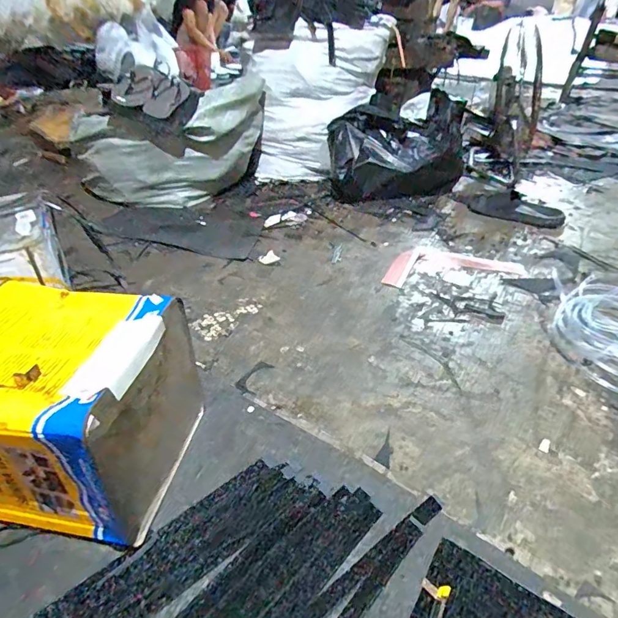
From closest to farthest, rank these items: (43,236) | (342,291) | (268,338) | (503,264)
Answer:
(43,236) → (268,338) → (342,291) → (503,264)

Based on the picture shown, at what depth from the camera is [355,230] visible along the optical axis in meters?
1.299

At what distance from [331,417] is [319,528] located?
0.647ft

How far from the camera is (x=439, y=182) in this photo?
1.454 m

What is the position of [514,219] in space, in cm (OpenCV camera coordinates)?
(62.3, -27.2, 135.5)

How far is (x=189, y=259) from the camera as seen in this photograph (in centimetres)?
116.6

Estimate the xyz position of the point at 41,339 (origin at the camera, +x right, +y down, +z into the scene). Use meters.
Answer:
(-0.328, 0.037, 0.548)

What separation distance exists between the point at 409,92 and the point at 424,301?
130.8 cm

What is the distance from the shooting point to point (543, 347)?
898 millimetres

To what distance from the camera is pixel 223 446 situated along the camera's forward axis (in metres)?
0.677

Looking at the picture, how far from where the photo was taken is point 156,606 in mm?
513

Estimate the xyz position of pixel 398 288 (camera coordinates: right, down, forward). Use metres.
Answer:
(0.211, -0.048, 1.050)

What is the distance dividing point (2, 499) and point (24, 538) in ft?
0.192

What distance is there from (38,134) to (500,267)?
2.020 metres

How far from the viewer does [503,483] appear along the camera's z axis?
66.9 cm

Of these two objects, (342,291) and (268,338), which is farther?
(342,291)

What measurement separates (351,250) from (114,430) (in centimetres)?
83.4

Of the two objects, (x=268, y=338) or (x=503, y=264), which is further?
(x=503, y=264)

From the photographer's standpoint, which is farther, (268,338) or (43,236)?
(268,338)

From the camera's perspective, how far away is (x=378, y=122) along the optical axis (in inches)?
56.70

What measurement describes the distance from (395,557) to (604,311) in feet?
2.370

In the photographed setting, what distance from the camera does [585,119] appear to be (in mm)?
2296

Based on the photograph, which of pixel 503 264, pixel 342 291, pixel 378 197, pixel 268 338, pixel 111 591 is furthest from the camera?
pixel 378 197
